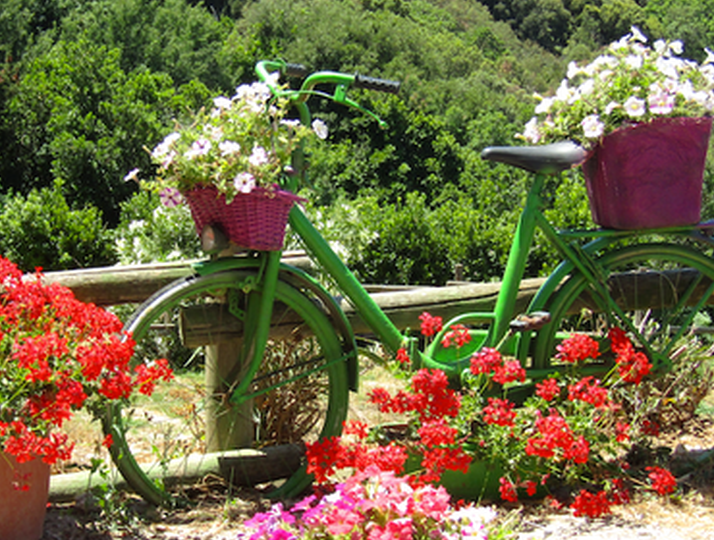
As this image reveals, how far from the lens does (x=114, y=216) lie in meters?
14.7

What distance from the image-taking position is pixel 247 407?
418 centimetres

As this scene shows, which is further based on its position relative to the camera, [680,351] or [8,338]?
[680,351]

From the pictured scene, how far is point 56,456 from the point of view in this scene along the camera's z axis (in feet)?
10.5

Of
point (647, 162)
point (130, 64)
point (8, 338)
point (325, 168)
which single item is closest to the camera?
point (8, 338)

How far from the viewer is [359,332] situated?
14.0ft

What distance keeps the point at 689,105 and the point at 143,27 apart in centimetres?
2480

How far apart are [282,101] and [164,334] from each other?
59.7 inches

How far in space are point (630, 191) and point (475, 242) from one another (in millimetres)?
5670

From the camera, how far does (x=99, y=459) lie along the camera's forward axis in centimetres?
350

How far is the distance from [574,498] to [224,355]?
1.43 metres

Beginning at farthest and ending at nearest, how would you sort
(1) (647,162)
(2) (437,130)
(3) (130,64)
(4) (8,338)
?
1. (3) (130,64)
2. (2) (437,130)
3. (1) (647,162)
4. (4) (8,338)

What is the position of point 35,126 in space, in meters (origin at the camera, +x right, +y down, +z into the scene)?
(-6.02, -2.70, 18.95)

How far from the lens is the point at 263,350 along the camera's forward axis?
12.8 ft

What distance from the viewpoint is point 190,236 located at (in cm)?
762

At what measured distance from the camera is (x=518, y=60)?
3842 centimetres

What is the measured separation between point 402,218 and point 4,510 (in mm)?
6208

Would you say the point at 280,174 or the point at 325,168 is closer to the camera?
the point at 280,174

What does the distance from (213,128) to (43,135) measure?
53.6ft

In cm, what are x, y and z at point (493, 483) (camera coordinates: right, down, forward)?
(50, 79, 387)

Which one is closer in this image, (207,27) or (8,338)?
(8,338)

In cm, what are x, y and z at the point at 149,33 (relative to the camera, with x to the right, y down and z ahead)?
(-543, -619, 2668)

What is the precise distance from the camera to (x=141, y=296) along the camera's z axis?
161 inches
